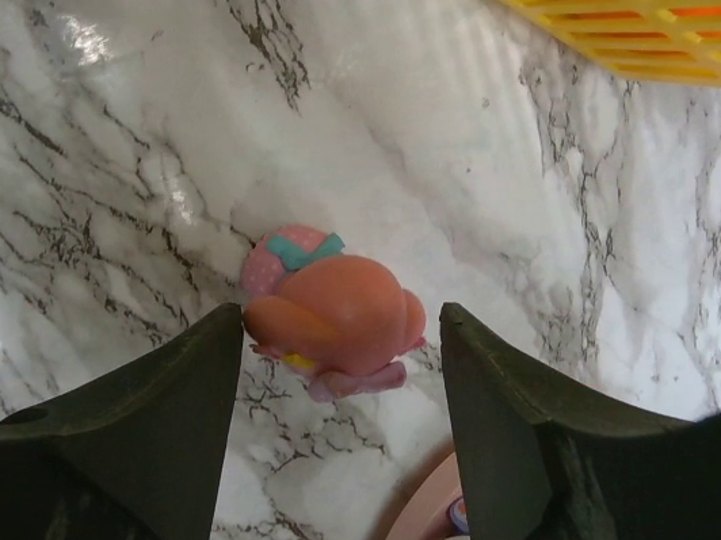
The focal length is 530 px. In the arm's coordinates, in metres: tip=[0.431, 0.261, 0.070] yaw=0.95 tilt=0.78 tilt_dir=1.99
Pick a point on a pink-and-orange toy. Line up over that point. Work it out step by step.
Pink-and-orange toy: at (332, 305)
Spot straight below the gripper: (339, 316)
Error right in the image ~ -0.002 m
Error up in the image ~ 0.002 m
Image right, in the arm's axes = (cos(yaw), sin(yaw)) = (cos(0.95), sin(0.95)) = (0.582, 0.813)
Image up, in the arm's axes = (-sin(yaw), cos(yaw)) = (-0.813, 0.582)
Move = error right * image right + error up * image up = -0.002 * (0.582, 0.813) + 0.002 * (-0.813, 0.582) = (-0.003, 0.000) m
Goal = tip + move = (0.431, 0.261) + (-0.003, 0.000) = (0.428, 0.261) m
Distance to move = sqrt((-0.003)**2 + 0.000**2) = 0.003 m
Lined up already (within 0.02 m)? 0.003 < 0.02, so yes
